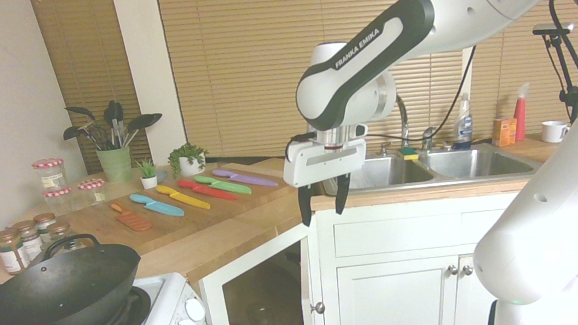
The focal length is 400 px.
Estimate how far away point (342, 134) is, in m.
0.756
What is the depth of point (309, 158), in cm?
76.0
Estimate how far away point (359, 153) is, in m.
0.846
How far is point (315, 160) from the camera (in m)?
0.773
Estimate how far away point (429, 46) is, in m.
0.510
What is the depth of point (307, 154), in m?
0.750
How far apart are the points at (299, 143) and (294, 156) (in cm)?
3.0
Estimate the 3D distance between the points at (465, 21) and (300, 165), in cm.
37.1
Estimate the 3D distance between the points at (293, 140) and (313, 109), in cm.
13.2
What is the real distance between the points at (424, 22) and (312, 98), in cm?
19.4
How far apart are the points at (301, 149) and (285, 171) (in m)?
0.055
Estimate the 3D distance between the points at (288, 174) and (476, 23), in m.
0.403
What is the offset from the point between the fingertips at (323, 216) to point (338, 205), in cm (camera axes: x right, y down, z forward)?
3.4, -2.4, 1.5
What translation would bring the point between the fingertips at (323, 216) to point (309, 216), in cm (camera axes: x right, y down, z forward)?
-2.9, -0.1, -4.5
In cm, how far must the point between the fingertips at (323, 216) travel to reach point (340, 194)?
6.1
